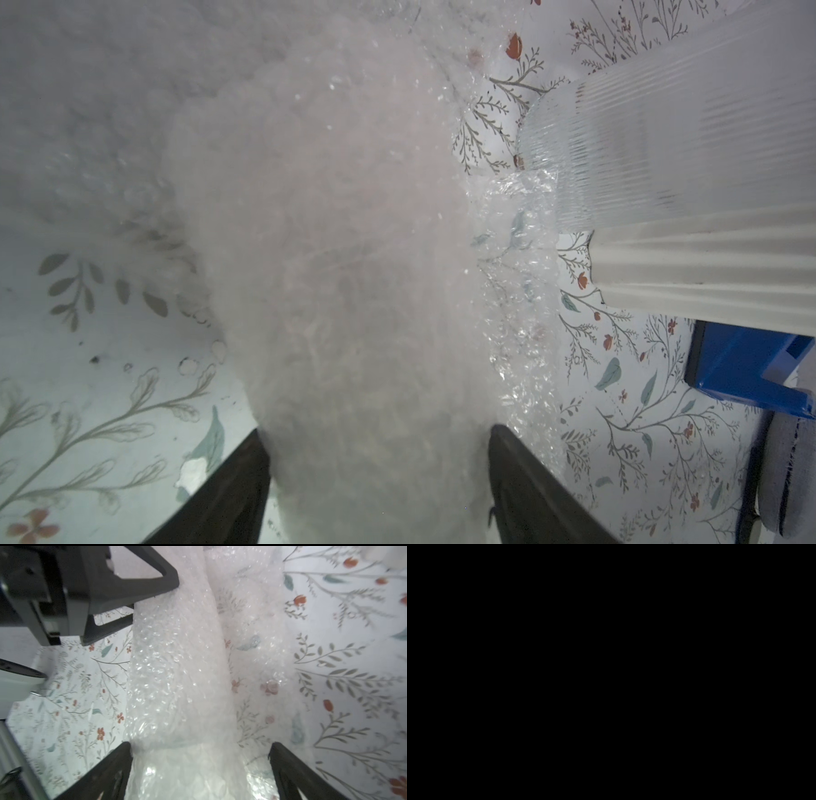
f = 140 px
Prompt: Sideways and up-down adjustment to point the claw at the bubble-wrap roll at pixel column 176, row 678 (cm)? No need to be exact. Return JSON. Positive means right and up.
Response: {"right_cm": -2, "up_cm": 4}

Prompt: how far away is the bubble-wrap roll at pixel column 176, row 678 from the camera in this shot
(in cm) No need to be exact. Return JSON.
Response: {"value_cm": 10}

